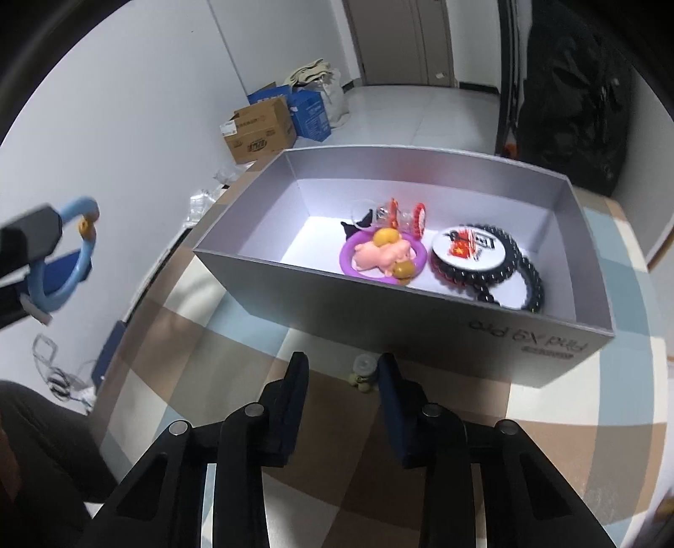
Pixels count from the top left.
camera to pixel [231, 248] distance pls
In inches, please. Return JSON.
Answer: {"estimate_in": 5.3}
Tell me how far into the scene the round badge sits, measured from the camera. In inches, please. Return JSON.
Answer: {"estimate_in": 4.9}
Is it the case that the grey box at pixel [379, 312] is closer to the camera than pixel [321, 413]? Return JSON.
Answer: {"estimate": true}
